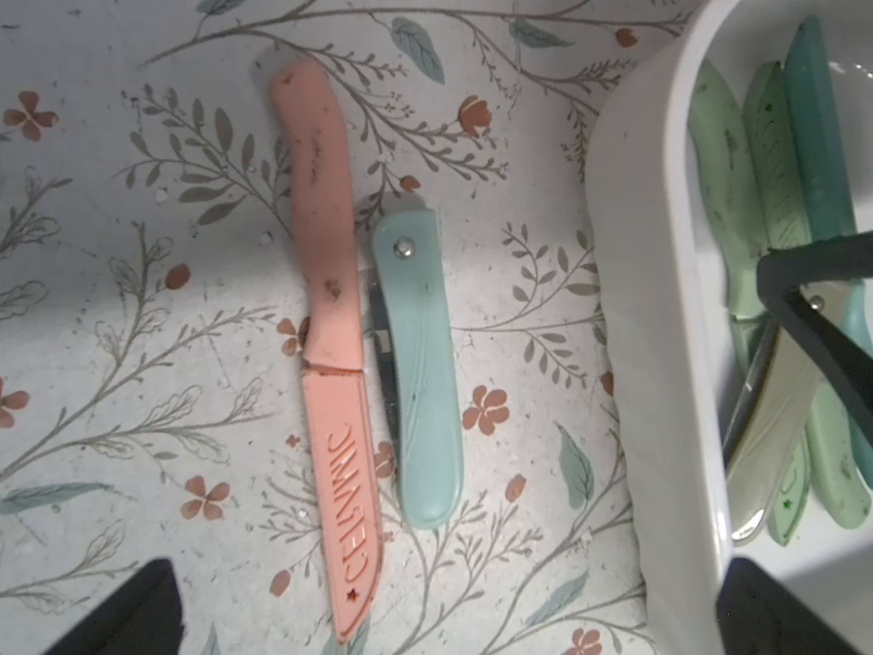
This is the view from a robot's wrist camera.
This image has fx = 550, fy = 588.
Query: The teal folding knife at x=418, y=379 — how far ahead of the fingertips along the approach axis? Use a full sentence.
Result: Projected onto the approach axis, the distance from the fingertips to the teal folding knife at x=418, y=379 comes to 7.8 cm.
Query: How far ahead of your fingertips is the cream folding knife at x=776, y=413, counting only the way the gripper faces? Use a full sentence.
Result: To be level with the cream folding knife at x=776, y=413, the gripper must still advance 9.9 cm.
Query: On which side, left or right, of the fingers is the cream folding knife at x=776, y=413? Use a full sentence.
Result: In this image, the cream folding knife at x=776, y=413 sits on the gripper's right.
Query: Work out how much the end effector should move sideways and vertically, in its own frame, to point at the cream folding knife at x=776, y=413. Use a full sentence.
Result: Aligning the claw with the cream folding knife at x=776, y=413 in the tool frame takes 12.4 cm to the right and 4.9 cm down.
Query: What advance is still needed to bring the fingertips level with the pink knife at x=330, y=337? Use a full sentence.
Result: The remaining forward travel before the fingers are even with the pink knife at x=330, y=337 is 7.9 cm.
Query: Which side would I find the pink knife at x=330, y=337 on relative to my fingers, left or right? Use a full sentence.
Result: With respect to the fingers, the pink knife at x=330, y=337 is located on the left.
